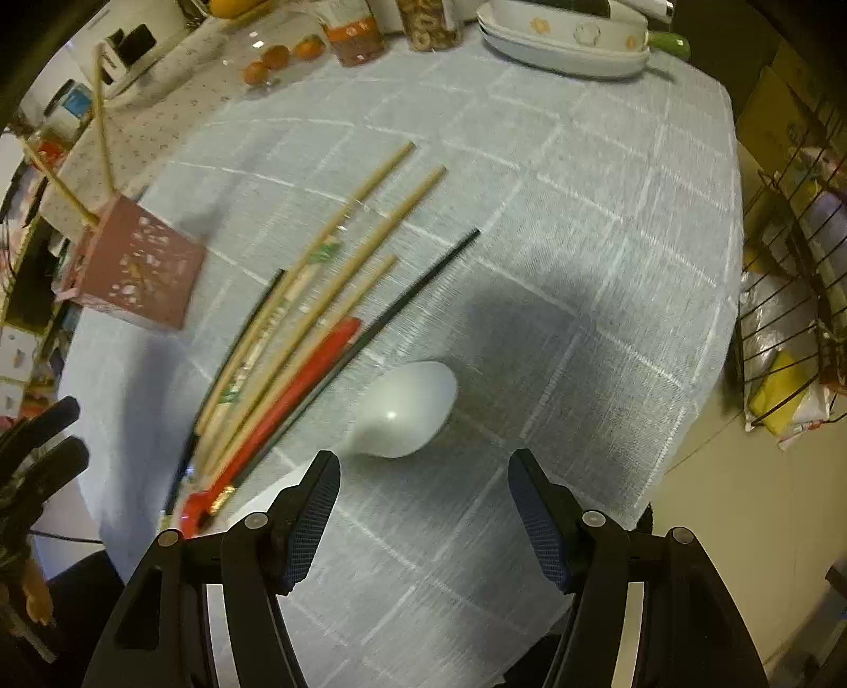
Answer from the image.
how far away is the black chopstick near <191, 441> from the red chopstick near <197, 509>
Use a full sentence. The straight-line distance between the red chopstick near <197, 509> and the black chopstick near <191, 441> is 1.9 in.
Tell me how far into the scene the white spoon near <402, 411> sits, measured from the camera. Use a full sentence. The white spoon near <402, 411> appears at a camera distance of 5.5 in.
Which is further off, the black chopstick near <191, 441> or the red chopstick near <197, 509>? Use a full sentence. Seen from the camera, of the black chopstick near <191, 441> and the red chopstick near <197, 509> the further one is the black chopstick.
